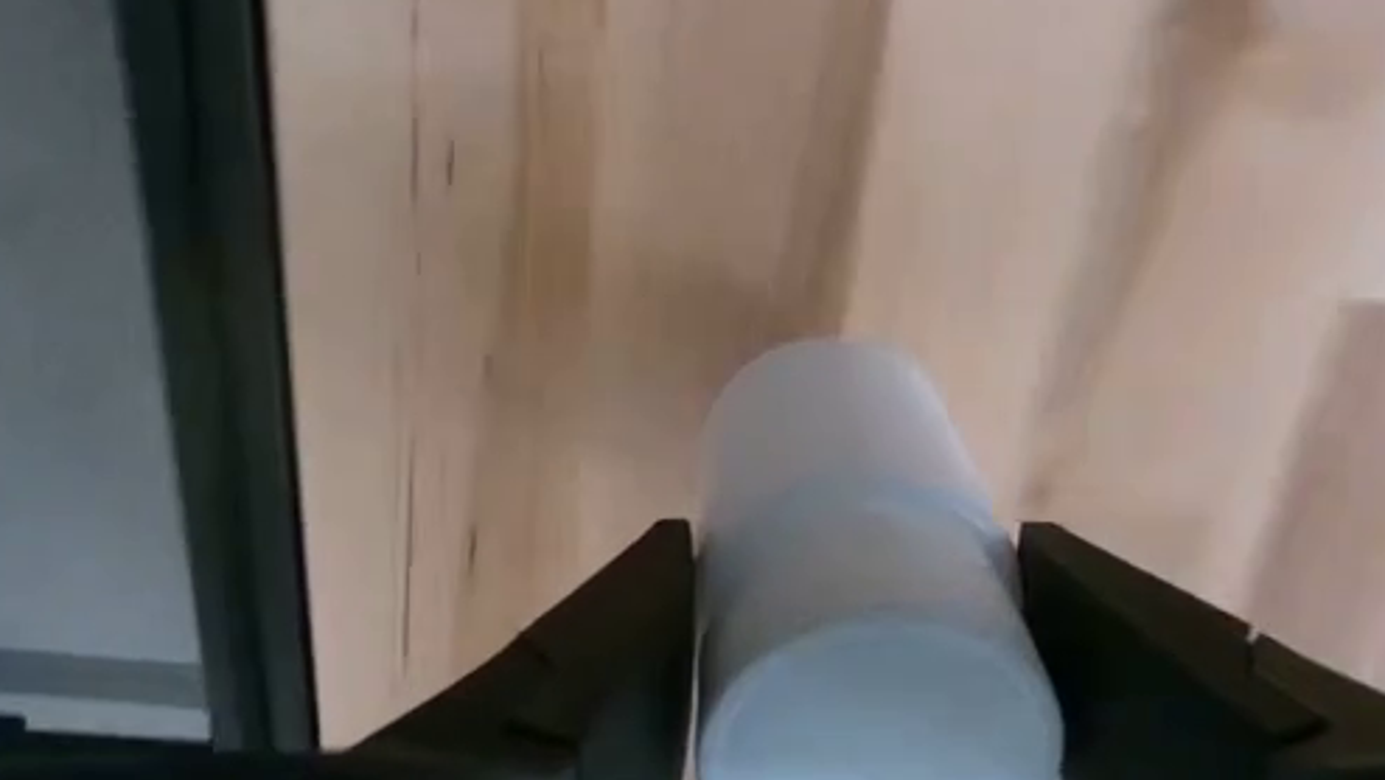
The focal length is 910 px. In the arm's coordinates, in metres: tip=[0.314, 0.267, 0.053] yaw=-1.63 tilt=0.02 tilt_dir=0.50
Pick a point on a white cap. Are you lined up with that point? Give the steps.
White cap: pixel (867, 739)
Going straight down, the gripper lands at: (873, 554)
Error right in the picture ≈ -0.003 m
Error up in the picture ≈ 0.001 m
Picture right, in the arm's axes = (cos(yaw), sin(yaw)) = (cos(-1.63), sin(-1.63)) = (-0.059, -0.998)
Picture up, in the arm's axes = (-sin(yaw), cos(yaw)) = (0.998, -0.059)
Move = error right * picture right + error up * picture up = -0.003 * (-0.059, -0.998) + 0.001 * (0.998, -0.059) = (0.001, 0.003) m
Goal = tip + move = (0.314, 0.267) + (0.001, 0.003) = (0.315, 0.270) m
Distance to move = sqrt(0.001^2 + 0.003^2) = 0.003 m
Lined up (within 0.02 m)? 0.003 < 0.02, so yes
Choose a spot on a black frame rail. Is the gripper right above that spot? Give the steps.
Black frame rail: pixel (211, 315)
Going straight down, the gripper lands at: (873, 554)
Error right in the picture ≈ -0.109 m
Error up in the picture ≈ 0.017 m
Picture right, in the arm's axes = (cos(yaw), sin(yaw)) = (cos(-1.63), sin(-1.63)) = (-0.059, -0.998)
Picture up, in the arm's axes = (-sin(yaw), cos(yaw)) = (0.998, -0.059)
Move = error right * picture right + error up * picture up = -0.109 * (-0.059, -0.998) + 0.017 * (0.998, -0.059) = (0.023, 0.108) m
Goal = tip + move = (0.314, 0.267) + (0.023, 0.108) = (0.337, 0.375) m
Distance to move = sqrt(0.023^2 + 0.108^2) = 0.110 m
Lined up (within 0.02 m)? 0.110 >= 0.02, so no
